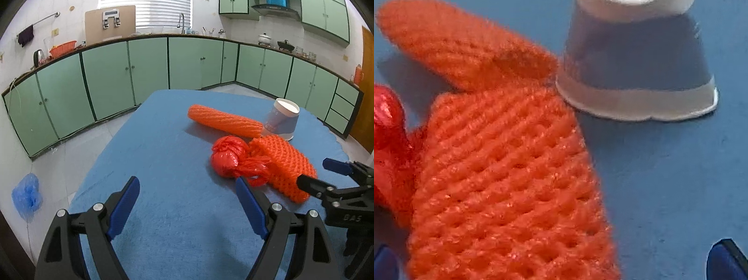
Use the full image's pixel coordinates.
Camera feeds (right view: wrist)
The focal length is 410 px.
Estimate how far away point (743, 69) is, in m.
0.223
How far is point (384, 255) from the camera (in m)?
0.105
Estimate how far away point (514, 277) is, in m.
0.112
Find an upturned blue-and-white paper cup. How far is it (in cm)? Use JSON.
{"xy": [635, 43], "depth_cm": 16.8}
